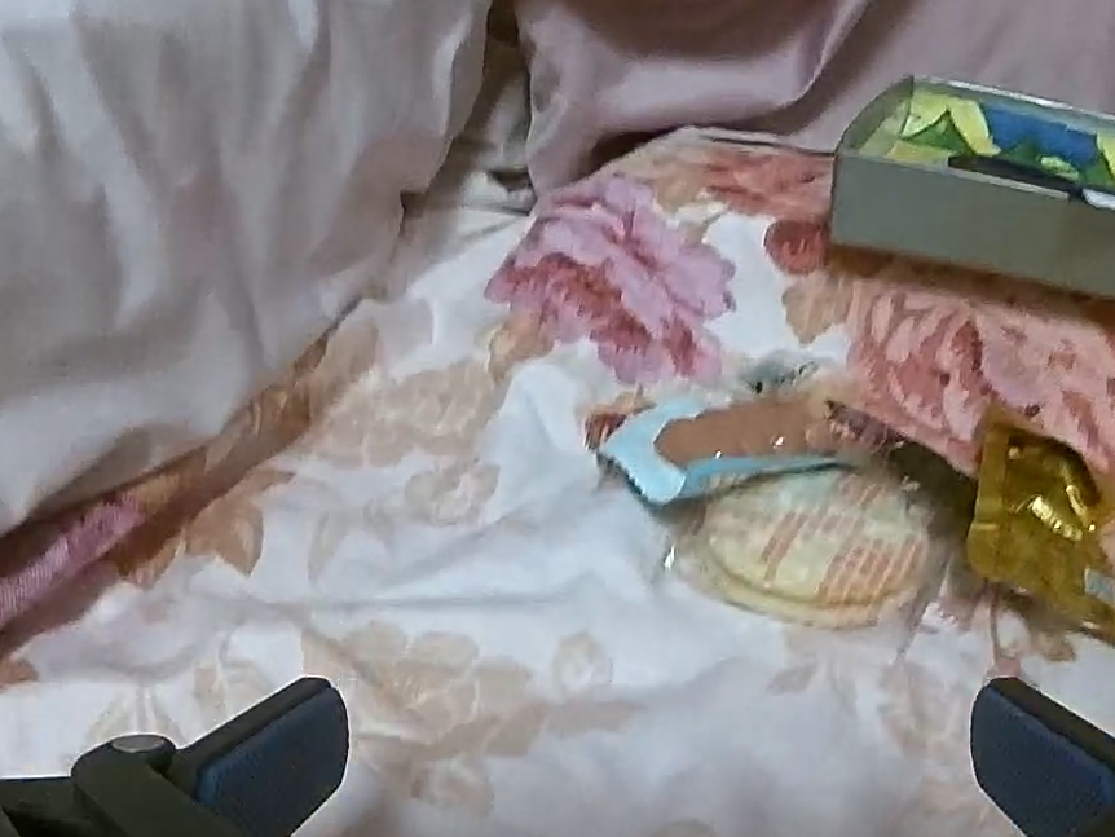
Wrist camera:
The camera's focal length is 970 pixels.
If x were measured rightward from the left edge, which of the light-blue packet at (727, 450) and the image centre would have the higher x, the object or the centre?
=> The object
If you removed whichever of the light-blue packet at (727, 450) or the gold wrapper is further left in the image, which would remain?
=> The gold wrapper
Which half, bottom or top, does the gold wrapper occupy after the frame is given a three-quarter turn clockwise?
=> Top
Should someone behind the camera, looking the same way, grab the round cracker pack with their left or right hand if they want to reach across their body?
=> Left
